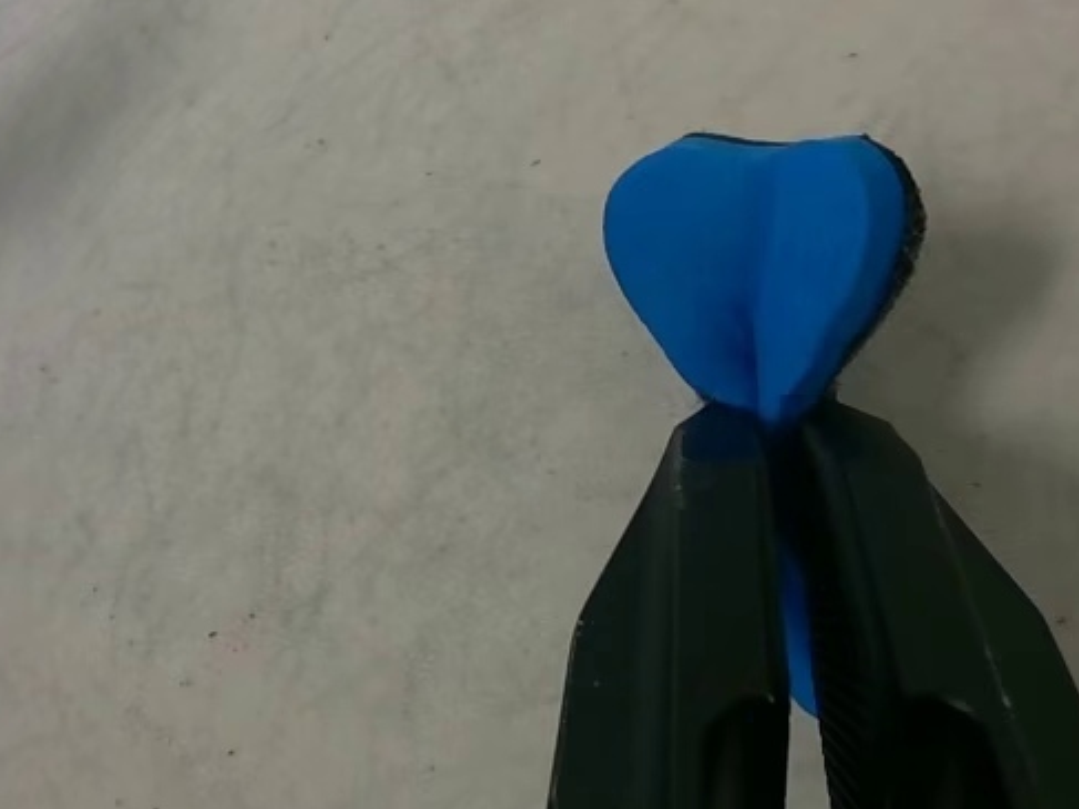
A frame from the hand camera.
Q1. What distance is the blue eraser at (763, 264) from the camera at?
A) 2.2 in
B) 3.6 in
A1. B

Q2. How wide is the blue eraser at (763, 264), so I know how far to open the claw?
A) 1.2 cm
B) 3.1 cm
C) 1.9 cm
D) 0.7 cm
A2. B

